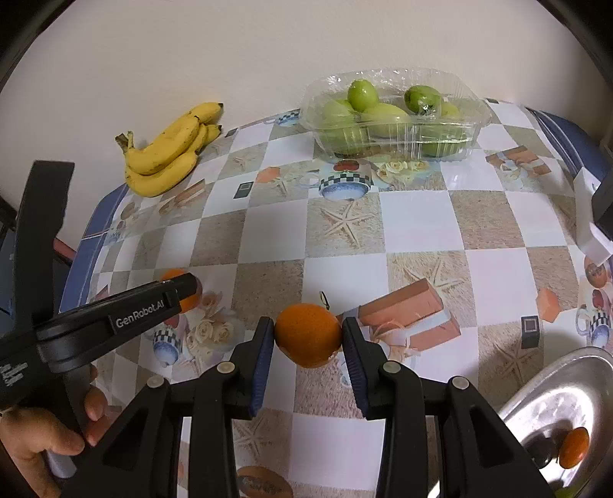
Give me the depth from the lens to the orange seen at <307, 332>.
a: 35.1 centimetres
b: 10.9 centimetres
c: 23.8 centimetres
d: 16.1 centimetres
b
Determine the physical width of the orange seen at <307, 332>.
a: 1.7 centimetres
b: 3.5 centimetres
b
